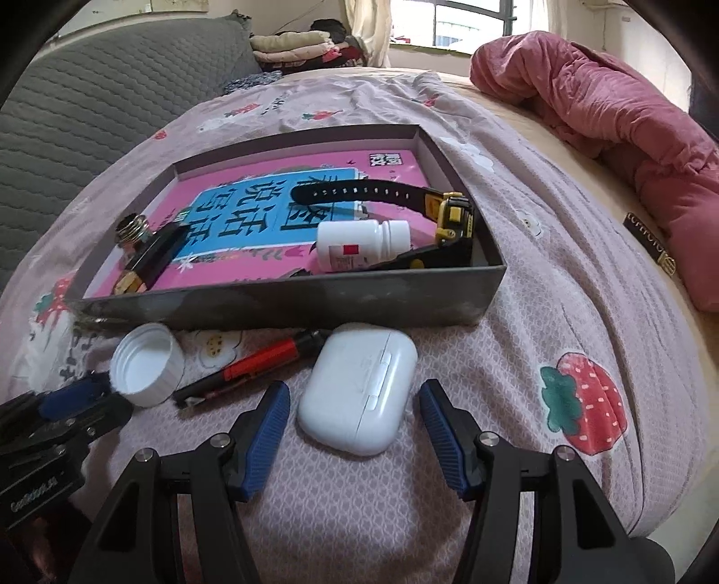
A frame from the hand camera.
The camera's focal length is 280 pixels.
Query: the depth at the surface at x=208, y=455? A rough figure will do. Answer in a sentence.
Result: The surface at x=208, y=455 is at a depth of 6cm.
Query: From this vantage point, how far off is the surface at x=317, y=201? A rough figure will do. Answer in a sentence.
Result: In this image, the depth of the surface at x=317, y=201 is roughly 19cm.
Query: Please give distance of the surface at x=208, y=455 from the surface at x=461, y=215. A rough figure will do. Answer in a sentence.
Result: The Euclidean distance from the surface at x=208, y=455 to the surface at x=461, y=215 measures 13cm.
